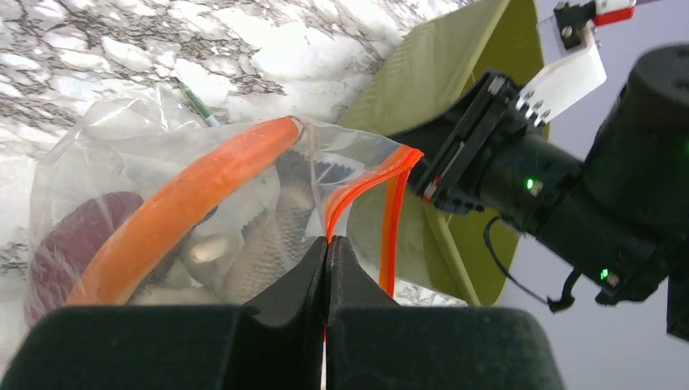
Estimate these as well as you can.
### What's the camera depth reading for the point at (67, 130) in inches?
around 11.0 in

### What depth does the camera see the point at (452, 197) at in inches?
around 9.7 in

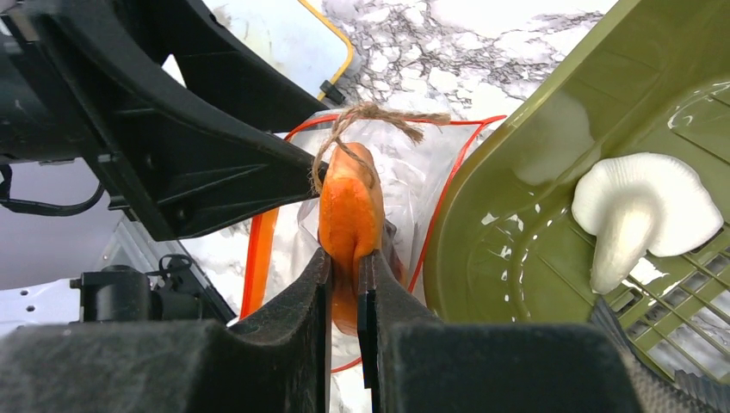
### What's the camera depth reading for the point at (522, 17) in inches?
around 14.4 in

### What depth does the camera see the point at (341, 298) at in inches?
around 5.4 in

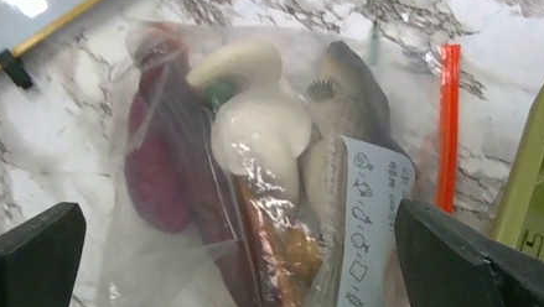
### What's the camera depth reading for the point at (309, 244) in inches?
around 12.0 in

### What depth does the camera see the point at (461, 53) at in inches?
around 16.3 in

